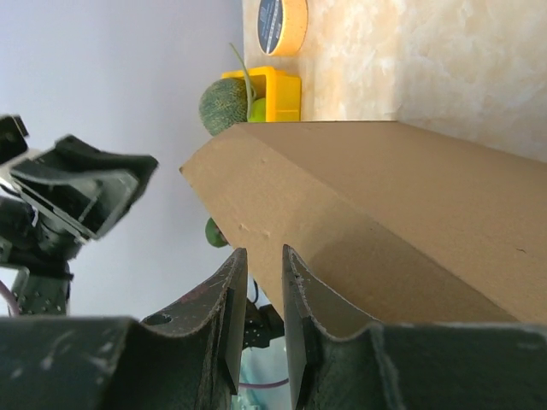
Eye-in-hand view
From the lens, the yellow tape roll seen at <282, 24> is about 474 mm away.
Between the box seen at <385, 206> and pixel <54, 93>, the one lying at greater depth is pixel <54, 93>.
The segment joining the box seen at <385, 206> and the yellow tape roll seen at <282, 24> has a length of 407 mm.
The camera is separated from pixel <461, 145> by 277 mm.
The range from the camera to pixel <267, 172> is 212 mm.
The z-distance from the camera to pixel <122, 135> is 702 mm.
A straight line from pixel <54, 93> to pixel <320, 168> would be 653 mm long.
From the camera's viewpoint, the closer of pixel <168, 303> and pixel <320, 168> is pixel <320, 168>.
